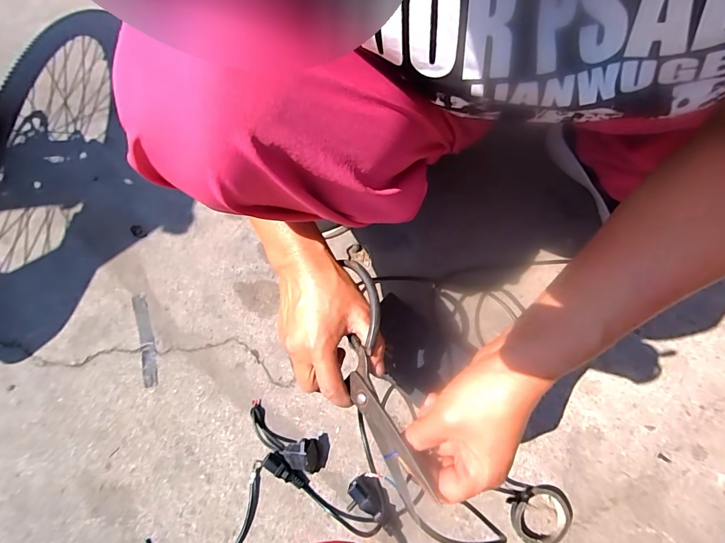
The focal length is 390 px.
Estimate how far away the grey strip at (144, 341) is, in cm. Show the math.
Endpoints: (140, 294), (152, 387)
True size ~ 12.7 cm
Size in the image = sqrt((152 - 140)**2 + (387 - 294)**2) = 94 px
Depth = focal length * true size / size in the image = 390 * 12.7 / 94 = 52.7 cm
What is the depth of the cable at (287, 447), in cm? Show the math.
Endpoints: (249, 414), (319, 459)
True size ~ 10.0 cm
Size in the image = sqrt((319 - 249)**2 + (459 - 414)**2) = 83 px
Depth = focal length * true size / size in the image = 390 * 10.0 / 83 = 47.0 cm
